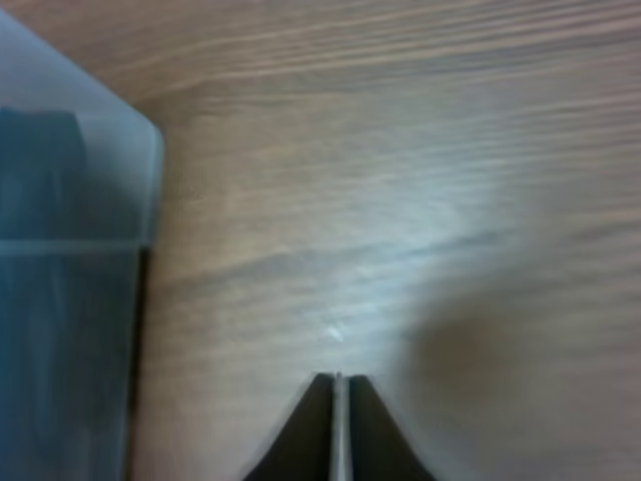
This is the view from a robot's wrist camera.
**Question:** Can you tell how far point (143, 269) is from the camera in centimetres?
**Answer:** 24.5 centimeters

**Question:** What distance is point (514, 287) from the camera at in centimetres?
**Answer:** 19.4 centimeters

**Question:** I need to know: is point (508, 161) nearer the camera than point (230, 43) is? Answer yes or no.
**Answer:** yes

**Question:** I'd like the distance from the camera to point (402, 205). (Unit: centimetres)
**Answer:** 21.0 centimeters

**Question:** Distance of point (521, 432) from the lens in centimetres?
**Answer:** 18.8 centimeters

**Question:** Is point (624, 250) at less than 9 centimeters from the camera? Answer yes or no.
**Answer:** no

